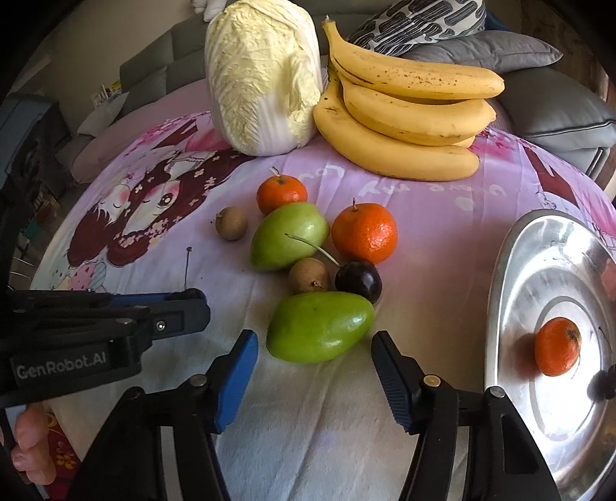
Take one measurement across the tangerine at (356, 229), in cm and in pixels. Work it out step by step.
True span ≈ 4.0 cm
Edge pixels: (332, 224), (397, 239)
Span in the image = √((397 − 332)² + (239 − 224)²) = 67 px
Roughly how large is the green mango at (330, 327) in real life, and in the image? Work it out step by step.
True span ≈ 5.1 cm
Edge pixels: (268, 327), (370, 327)
Span in the image = 370 − 268 = 102 px
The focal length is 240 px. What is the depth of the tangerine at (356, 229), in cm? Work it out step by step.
Depth = focal length × true span / span in the image = 240 × 4.0 / 67 = 14.3 cm
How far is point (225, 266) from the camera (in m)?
0.165
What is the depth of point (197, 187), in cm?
22.5
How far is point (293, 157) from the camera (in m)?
0.215
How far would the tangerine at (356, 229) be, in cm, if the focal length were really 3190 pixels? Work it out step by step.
Depth = focal length × true span / span in the image = 3190 × 4.0 / 67 = 190.4 cm
